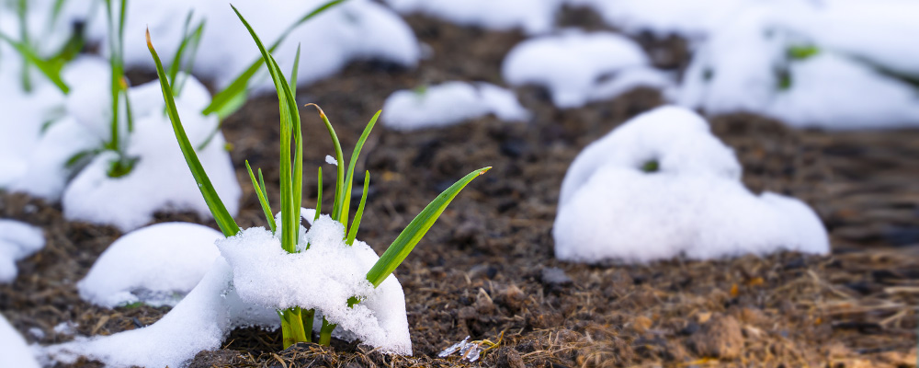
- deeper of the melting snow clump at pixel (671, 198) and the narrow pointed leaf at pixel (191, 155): the melting snow clump
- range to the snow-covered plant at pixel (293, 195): 34.8 cm
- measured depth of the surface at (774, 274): 51.0 cm
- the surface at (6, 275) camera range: 49.5 cm
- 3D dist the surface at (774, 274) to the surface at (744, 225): 3.9 cm
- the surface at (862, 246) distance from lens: 53.3 cm
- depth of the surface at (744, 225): 52.6 cm
